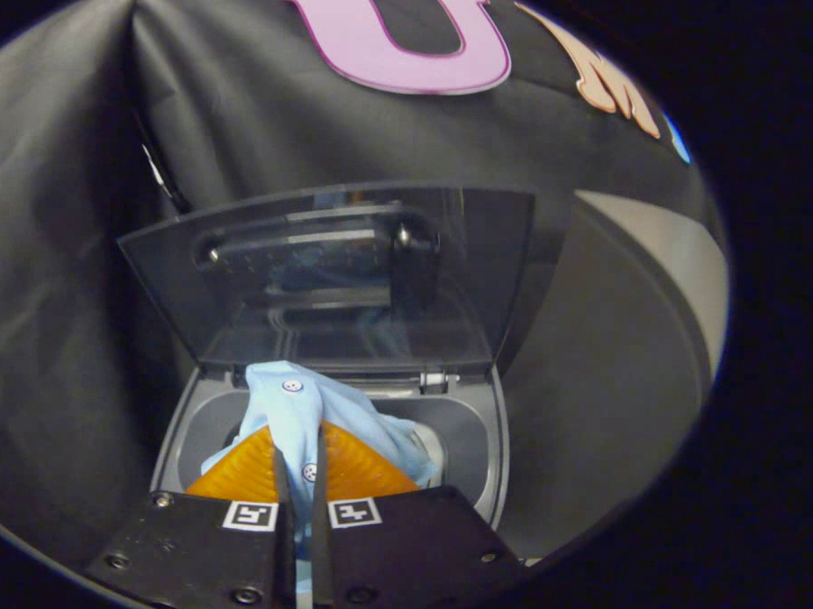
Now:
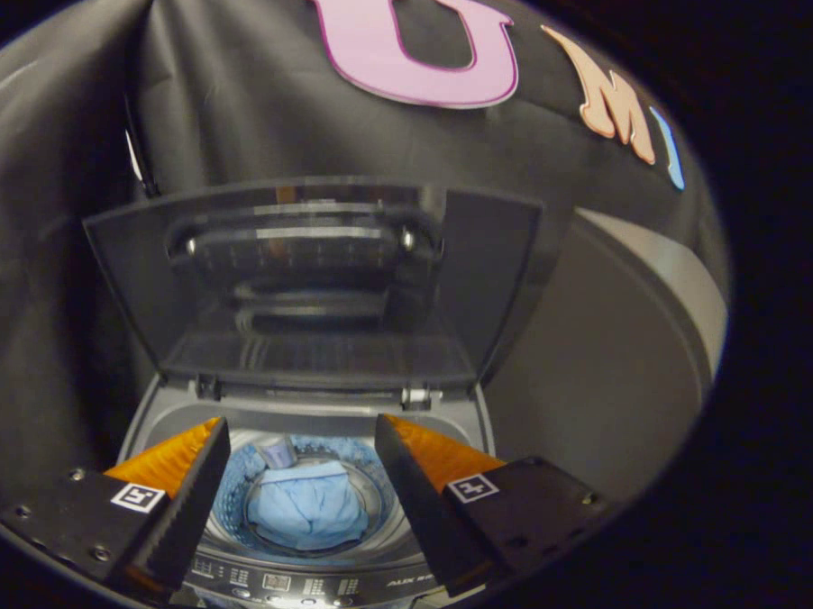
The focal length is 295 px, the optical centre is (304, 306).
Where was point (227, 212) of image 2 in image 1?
[241, 224]
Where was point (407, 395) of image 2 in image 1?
[425, 379]
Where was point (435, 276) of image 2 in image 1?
[436, 266]
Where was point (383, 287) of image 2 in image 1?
[386, 281]
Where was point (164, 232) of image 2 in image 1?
[189, 245]
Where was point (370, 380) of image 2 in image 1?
[391, 365]
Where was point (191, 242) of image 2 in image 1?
[213, 252]
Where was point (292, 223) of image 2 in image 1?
[298, 230]
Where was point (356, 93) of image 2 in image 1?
[356, 88]
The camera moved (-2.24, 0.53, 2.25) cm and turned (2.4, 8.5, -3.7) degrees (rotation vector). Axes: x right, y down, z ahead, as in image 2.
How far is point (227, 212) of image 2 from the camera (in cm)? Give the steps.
Same point in image 1: (241, 224)
Lens distortion: too large to triangulate
Depth ~ 18.0 cm
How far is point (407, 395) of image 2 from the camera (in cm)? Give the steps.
Same point in image 1: (425, 379)
Lens distortion: too large to triangulate
Depth ~ 24.9 cm
